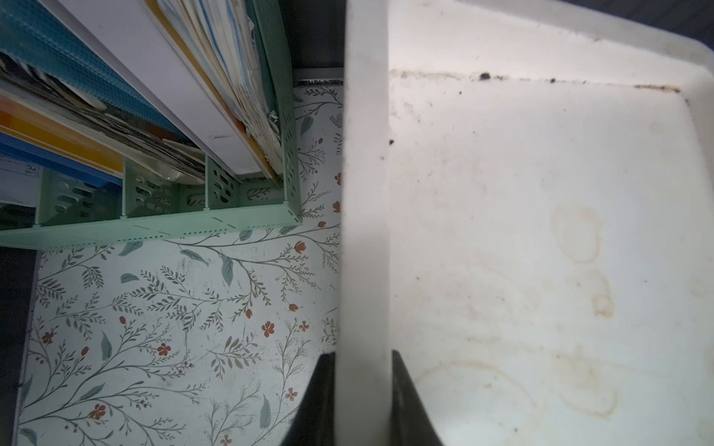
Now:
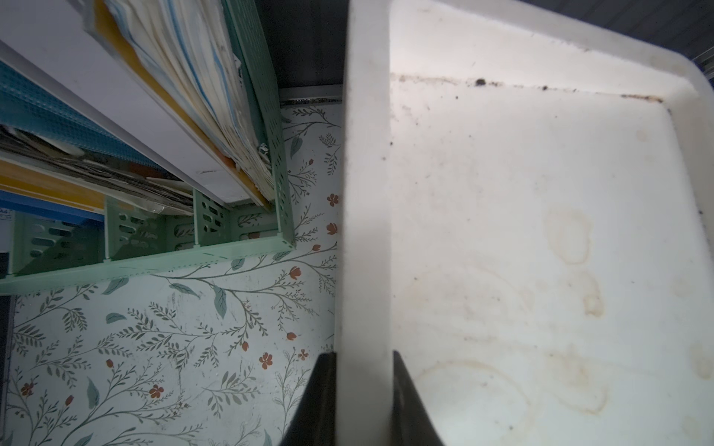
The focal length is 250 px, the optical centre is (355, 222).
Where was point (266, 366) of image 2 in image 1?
[267, 334]
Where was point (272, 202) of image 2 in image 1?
[281, 176]
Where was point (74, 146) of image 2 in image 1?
[97, 99]
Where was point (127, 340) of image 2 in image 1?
[139, 300]
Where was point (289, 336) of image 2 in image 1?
[291, 307]
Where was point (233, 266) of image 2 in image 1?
[241, 237]
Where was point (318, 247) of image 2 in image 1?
[323, 224]
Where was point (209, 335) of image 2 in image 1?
[215, 301]
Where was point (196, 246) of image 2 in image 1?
[206, 209]
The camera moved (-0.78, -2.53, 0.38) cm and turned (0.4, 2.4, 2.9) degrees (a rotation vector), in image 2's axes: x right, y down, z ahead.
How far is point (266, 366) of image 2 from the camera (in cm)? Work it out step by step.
Same point in image 1: (267, 334)
Lens distortion: small, but non-square pixels can throw off triangulation
Depth by eye ~ 30.9 cm
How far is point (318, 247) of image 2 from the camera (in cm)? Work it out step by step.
Same point in image 1: (323, 224)
Lens distortion: small
Without the rotation = (323, 224) rotated by (-0.4, -2.4, -2.9) degrees = (312, 228)
Parallax in y = 228 - 247 = -19 px
Pixels from centre = 228 - 222 = 6 px
Depth = (focal length * move down - pixels from centre * move ahead) / parallax = (250 * (-2.53) - 6 * 0.38) / (-19) = (-632.5 - 2.28) / (-19) = -634.78 / (-19) = 33.4 cm
